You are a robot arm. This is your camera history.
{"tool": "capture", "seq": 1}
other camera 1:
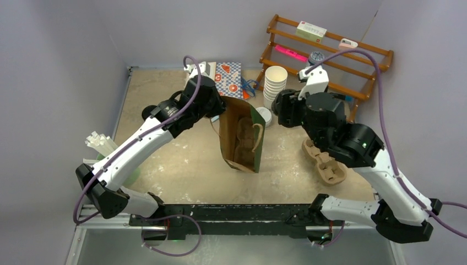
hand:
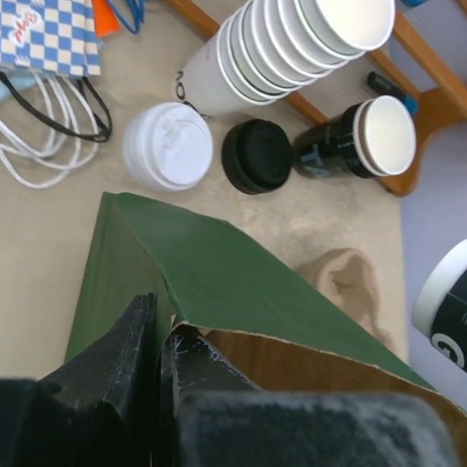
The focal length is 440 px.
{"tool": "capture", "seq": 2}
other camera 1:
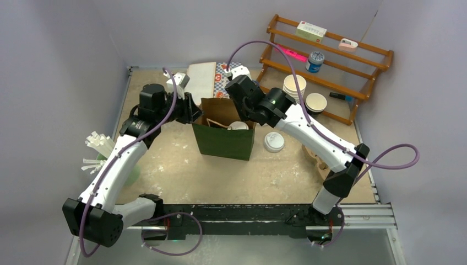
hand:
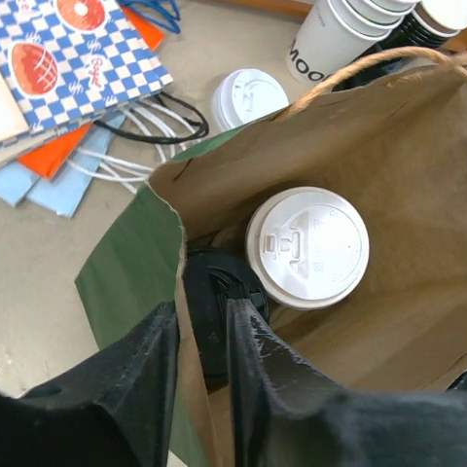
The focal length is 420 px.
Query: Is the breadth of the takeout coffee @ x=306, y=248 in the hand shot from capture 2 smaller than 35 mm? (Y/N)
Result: N.
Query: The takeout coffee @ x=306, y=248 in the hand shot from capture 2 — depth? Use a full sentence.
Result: The scene depth at the takeout coffee @ x=306, y=248 in the hand shot from capture 2 is 293 mm.
